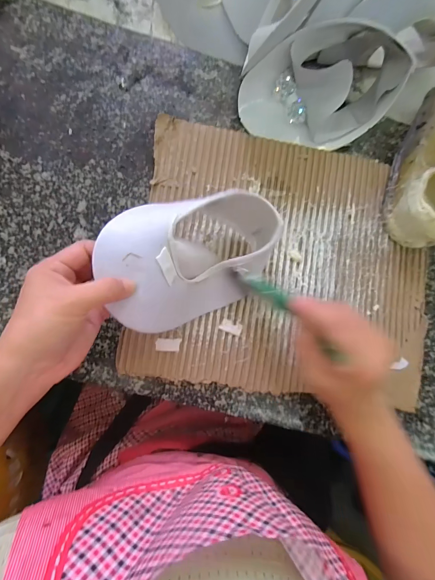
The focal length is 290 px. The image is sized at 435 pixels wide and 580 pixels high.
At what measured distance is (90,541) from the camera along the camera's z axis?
175 mm

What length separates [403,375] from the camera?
1.064ft

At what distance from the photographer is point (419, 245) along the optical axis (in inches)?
12.88

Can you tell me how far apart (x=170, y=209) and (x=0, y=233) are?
0.19 m

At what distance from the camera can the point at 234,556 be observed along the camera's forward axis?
177 mm

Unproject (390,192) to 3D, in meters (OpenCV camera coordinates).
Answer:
(0.196, -0.110, 0.330)

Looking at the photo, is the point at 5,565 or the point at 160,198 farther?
the point at 160,198

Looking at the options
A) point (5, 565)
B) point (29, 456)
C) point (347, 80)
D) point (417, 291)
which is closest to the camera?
point (5, 565)

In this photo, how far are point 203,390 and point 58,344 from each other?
155 mm

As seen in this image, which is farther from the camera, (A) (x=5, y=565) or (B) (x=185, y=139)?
(B) (x=185, y=139)

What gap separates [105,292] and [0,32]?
0.34 metres

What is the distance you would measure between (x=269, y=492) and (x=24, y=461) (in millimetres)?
368

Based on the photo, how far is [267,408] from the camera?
308 mm

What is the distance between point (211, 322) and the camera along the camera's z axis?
304 mm

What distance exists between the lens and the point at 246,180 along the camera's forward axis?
1.055 ft

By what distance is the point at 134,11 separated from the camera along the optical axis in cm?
36.0

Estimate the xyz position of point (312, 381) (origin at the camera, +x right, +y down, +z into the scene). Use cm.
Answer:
(7.7, 7.4, 23.6)

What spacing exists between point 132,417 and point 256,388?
184 mm

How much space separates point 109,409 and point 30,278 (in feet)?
0.85

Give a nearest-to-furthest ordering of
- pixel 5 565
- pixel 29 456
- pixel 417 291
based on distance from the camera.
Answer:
pixel 5 565 < pixel 417 291 < pixel 29 456

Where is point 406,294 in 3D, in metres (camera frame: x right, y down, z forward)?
(0.215, 0.005, 0.332)

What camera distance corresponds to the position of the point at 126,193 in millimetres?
313
